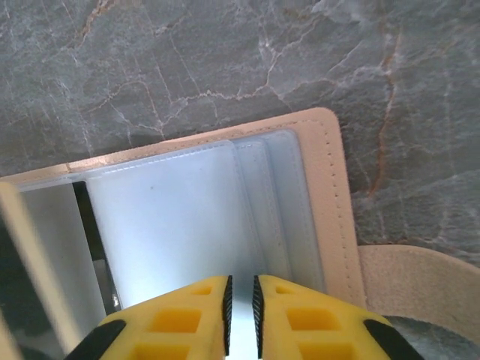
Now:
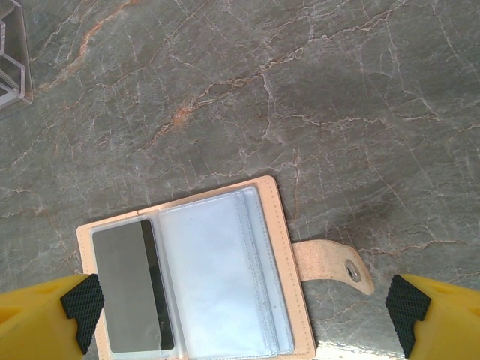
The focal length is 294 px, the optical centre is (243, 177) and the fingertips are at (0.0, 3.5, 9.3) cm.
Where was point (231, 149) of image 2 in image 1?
[241, 40]
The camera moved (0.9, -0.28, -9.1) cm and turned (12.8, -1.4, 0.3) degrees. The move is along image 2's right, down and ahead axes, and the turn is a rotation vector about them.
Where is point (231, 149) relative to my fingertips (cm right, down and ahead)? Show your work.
In image 1: (241, 40)
Lens distortion: small
Without the rotation = (241, 40) rotated by (-12.8, 1.4, -0.3) degrees = (248, 114)
Parallax in y = 114 - 149 = -35 px
Pixels from centre = 114 - 177 = -63 px
Depth = (focal length * move down - pixels from centre * move ahead) / parallax = (294 * (-0.28) - (-63) * (-9.1)) / (-35) = (-82.32 - 573.3) / (-35) = -655.62 / (-35) = 18.7 cm
Right of the camera = (x - centre x) * depth / focal length = (231 - 243) * 18.7 / 294 = -0.8 cm
Down from the camera = (y - centre y) * depth / focal length = (149 - 177) * 18.7 / 294 = -1.8 cm
From the fingertips = (right, down, depth) - fingertips = (-0.8, -1.8, 18.7) - (0.0, 3.5, 9.3) = (-0.8, -5.3, 9.4) cm
Between the fingers? no
